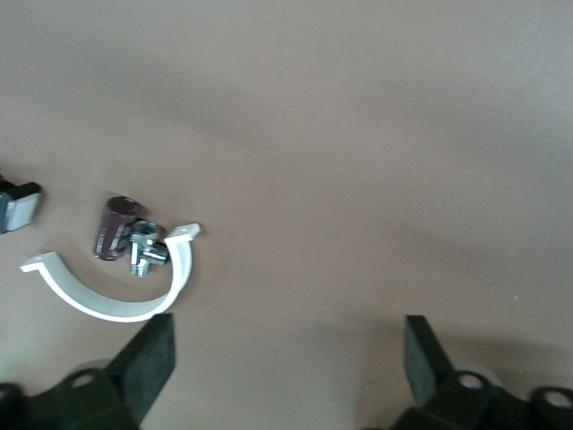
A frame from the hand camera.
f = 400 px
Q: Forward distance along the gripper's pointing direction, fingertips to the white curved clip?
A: Estimated 0.261 meters.
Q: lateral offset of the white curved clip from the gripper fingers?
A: About 0.242 meters left.
